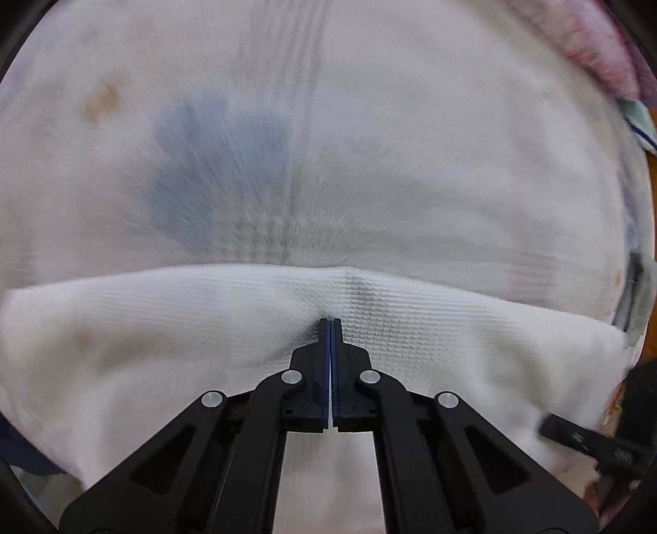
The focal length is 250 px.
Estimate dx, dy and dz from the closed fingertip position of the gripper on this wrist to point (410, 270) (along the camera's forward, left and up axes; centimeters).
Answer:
(1.0, -4.7, 3.1)

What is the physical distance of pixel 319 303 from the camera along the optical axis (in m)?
0.116

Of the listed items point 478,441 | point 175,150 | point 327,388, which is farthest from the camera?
point 175,150

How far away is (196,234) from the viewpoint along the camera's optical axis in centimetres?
12.1

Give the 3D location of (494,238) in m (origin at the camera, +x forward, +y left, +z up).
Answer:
(0.147, -0.114, 0.018)

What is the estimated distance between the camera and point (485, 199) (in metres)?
0.143

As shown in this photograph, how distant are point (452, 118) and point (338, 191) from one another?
9.9 cm

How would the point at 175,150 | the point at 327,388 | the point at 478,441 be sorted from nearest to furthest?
the point at 478,441 → the point at 327,388 → the point at 175,150

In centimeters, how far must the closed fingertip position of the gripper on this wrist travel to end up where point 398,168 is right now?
9.8

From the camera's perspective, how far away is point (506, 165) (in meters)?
0.143

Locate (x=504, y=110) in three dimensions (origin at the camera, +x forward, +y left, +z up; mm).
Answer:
(140, -144, 126)

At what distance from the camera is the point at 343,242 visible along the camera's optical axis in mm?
133

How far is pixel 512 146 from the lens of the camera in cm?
14.3

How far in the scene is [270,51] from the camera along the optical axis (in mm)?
113

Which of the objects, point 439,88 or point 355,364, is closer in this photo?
point 355,364

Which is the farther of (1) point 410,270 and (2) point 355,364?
(1) point 410,270

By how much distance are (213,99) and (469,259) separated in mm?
187

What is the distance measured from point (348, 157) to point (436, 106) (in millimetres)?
76

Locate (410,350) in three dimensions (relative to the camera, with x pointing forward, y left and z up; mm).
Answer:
(122, -43, -45)

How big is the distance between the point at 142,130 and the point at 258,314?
0.135m

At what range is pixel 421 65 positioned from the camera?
0.127 m

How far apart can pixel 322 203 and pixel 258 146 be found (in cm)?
4.8

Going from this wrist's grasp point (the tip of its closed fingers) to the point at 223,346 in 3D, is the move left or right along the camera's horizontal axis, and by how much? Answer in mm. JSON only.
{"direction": "left", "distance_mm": 51}

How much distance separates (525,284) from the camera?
0.156 m

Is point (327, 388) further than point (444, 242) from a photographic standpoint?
No

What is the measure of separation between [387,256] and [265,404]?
0.101m
